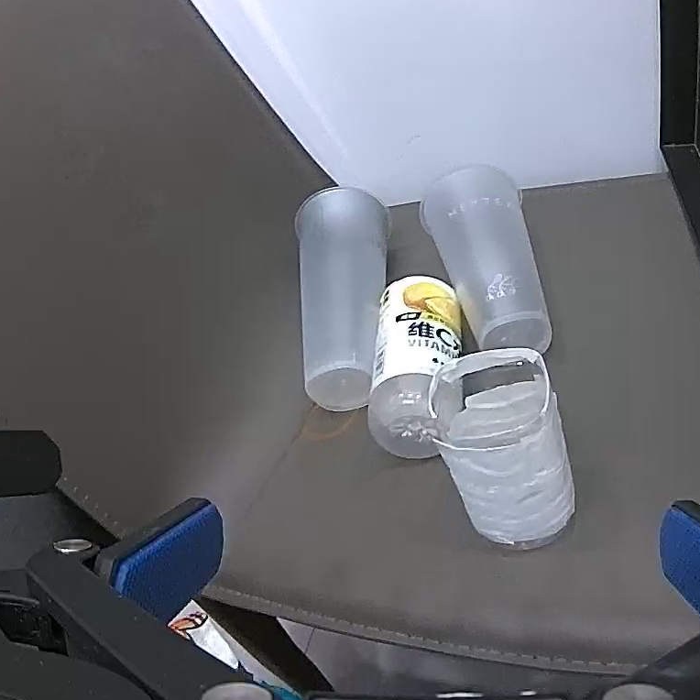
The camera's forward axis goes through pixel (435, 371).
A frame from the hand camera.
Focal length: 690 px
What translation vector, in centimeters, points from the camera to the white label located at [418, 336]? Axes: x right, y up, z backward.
(-1.4, 0.5, -45.5)
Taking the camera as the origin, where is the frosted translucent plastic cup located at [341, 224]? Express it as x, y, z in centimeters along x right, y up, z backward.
(-8.2, 9.9, -55.9)
